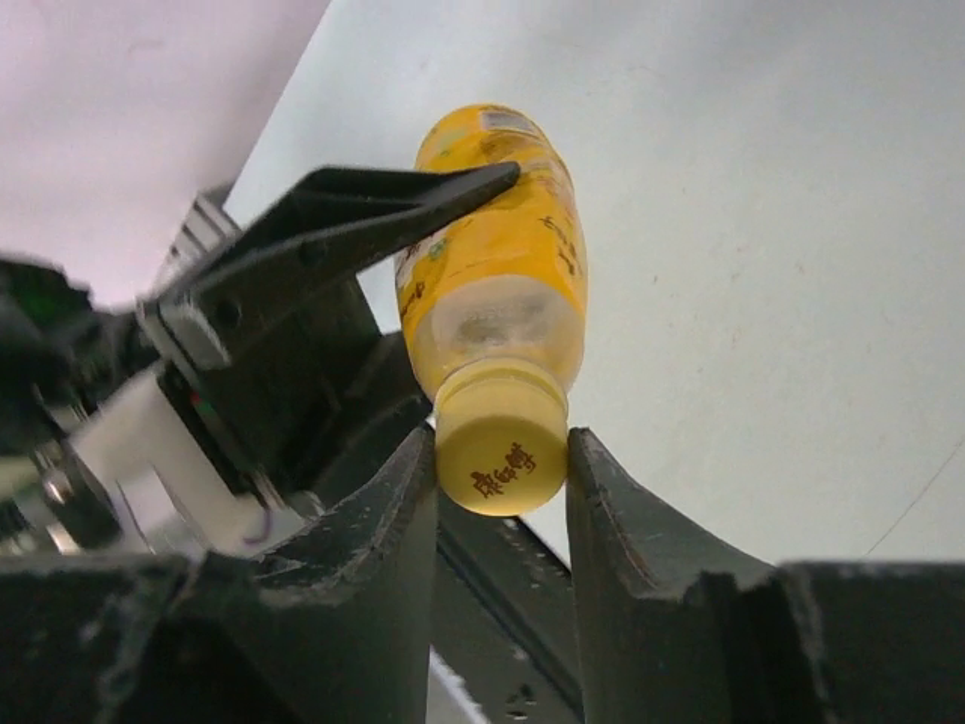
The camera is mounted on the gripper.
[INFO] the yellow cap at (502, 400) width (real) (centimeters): 2.6
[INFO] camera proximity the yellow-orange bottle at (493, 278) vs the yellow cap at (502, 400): yellow cap
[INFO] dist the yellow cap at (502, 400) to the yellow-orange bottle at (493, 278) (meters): 0.052
